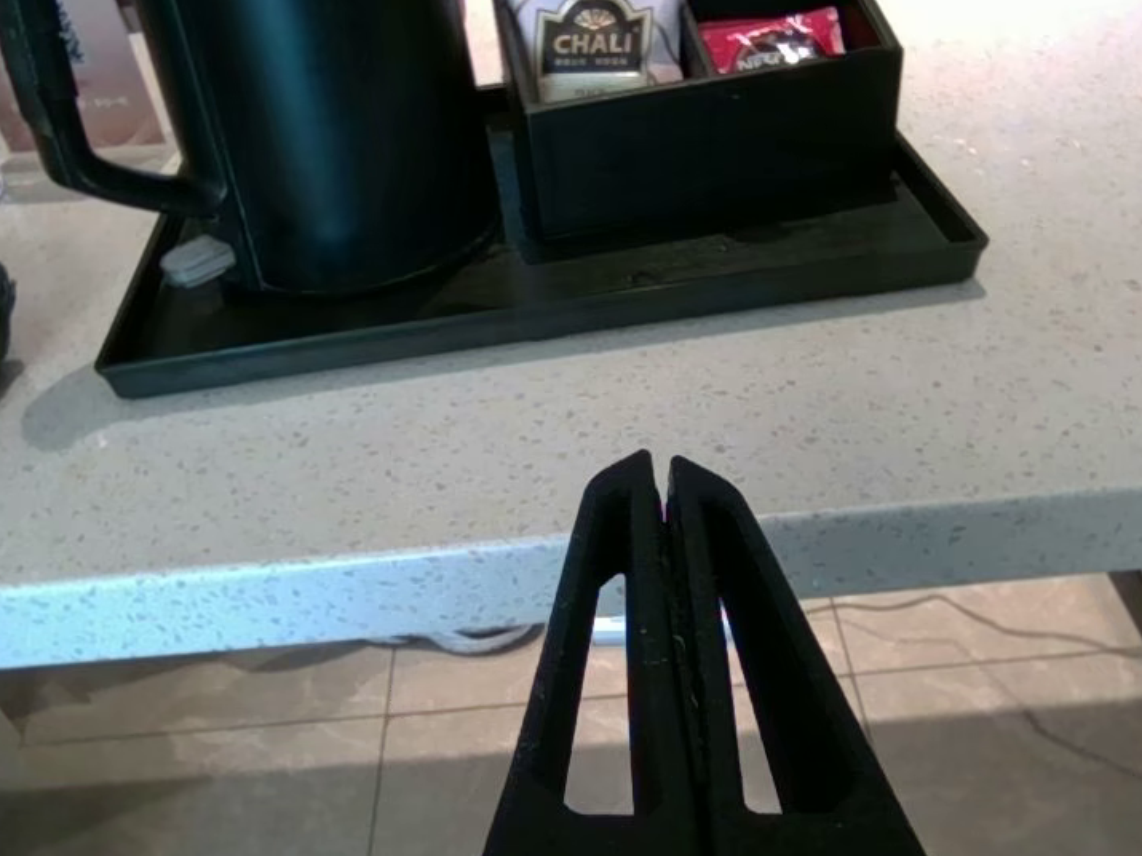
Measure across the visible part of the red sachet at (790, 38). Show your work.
Physical size: about 6.3 cm
Edges: (710, 48), (841, 32)
Size in pixels = sqrt((841 - 710)^2 + (48 - 32)^2) = 132 px
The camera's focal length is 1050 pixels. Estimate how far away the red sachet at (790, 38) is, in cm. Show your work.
Distance = focal length * physical size / size in pixels = 1050 * 6.3 / 132 = 50.1 cm
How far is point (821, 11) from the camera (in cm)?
50.4
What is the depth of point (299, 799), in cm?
134.7
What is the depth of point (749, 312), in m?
0.43
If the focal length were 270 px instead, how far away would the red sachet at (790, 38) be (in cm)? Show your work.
Distance = focal length * physical size / size in pixels = 270 * 6.3 / 132 = 12.9 cm
